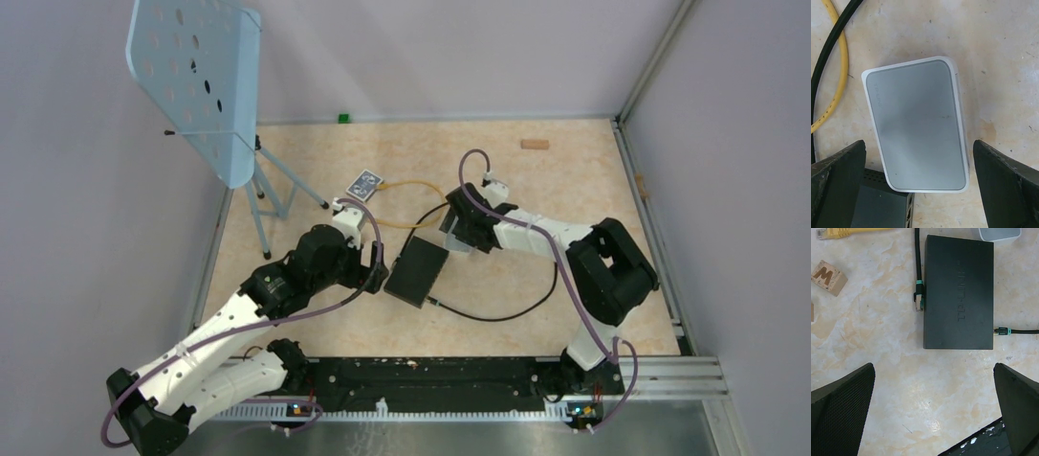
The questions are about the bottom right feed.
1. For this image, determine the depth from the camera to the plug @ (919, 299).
Somewhere near 11.5 in.
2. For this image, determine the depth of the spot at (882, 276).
Somewhere near 11.8 in.
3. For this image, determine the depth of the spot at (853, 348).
Somewhere near 11.5 in.
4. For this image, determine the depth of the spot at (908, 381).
Somewhere near 11.9 in.
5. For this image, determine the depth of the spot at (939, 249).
Somewhere near 11.2 in.
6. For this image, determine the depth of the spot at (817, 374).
Somewhere near 11.2 in.
